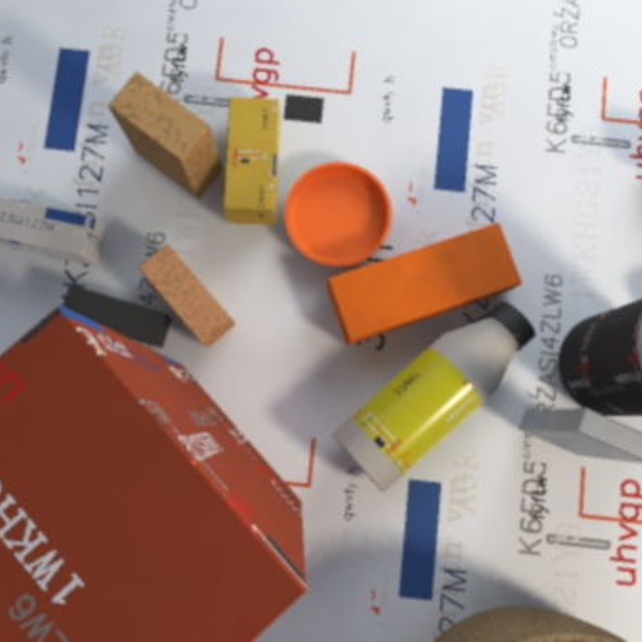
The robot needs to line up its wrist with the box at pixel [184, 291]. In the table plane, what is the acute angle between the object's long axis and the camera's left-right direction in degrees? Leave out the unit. 49
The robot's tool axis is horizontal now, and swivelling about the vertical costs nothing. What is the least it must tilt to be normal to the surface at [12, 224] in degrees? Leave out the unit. 90
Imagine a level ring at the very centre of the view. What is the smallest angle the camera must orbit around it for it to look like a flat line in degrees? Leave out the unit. 82
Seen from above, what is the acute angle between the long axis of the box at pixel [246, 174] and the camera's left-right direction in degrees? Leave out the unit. 88
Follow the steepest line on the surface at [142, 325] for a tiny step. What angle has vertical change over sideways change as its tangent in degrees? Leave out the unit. 0
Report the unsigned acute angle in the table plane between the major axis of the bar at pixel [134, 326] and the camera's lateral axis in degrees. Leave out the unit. 16
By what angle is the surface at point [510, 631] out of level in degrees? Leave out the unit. 88
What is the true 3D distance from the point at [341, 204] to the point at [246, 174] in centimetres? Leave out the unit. 7
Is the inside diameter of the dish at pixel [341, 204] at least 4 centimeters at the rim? Yes
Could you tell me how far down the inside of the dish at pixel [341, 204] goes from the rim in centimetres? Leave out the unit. 1
